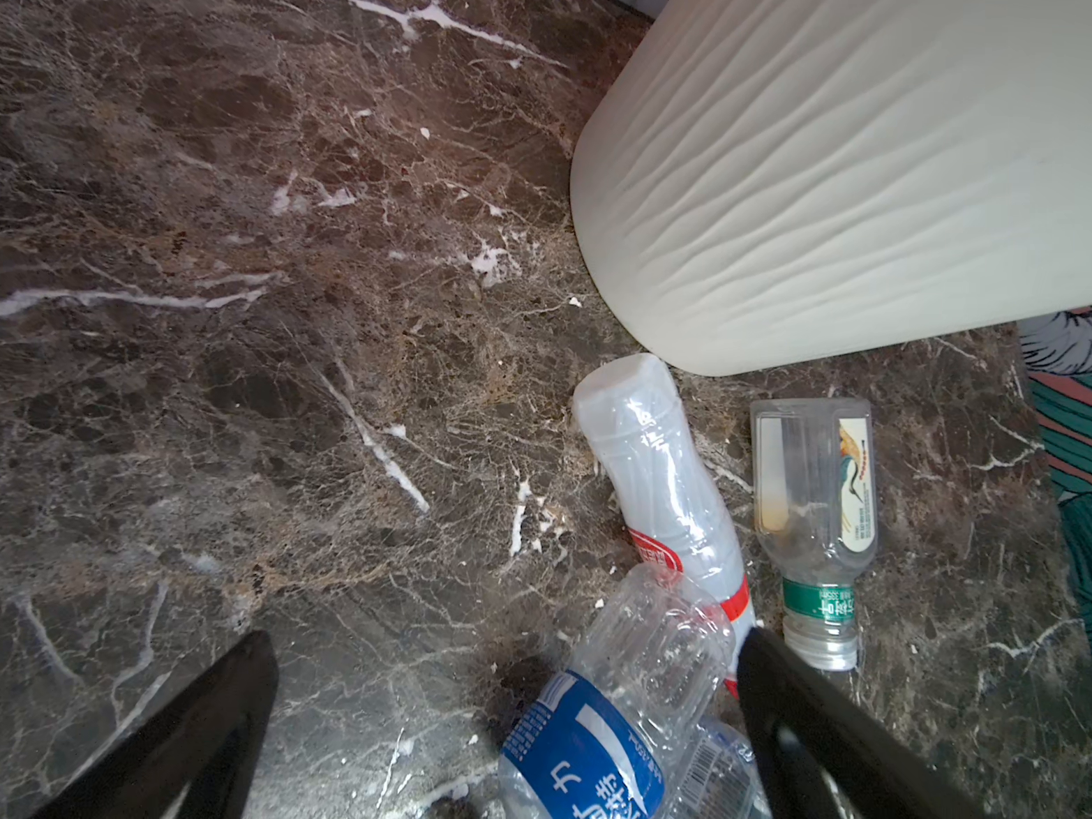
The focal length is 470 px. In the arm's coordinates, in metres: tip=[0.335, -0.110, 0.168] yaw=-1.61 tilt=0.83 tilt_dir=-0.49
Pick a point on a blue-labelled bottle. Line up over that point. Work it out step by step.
Blue-labelled bottle: pixel (609, 734)
Where the gripper would land: (371, 578)
Error right in the image ≈ 0.092 m
Error up in the image ≈ -0.058 m
Image right, in the arm's axes = (cos(yaw), sin(yaw)) = (cos(-1.61), sin(-1.61)) = (-0.039, -0.999)
Image up, in the arm's axes = (-sin(yaw), cos(yaw)) = (0.999, -0.039)
Move = error right · image right + error up · image up = 0.092 · (-0.039, -0.999) + (-0.058) · (0.999, -0.039) = (-0.062, -0.090) m
Goal = tip + move = (0.335, -0.110) + (-0.062, -0.090) = (0.273, -0.200) m
Length of the move = √((-0.062)² + (-0.090)²) = 0.109 m
Lined up before moving (within 0.02 m)? 0.109 ≥ 0.02, so no
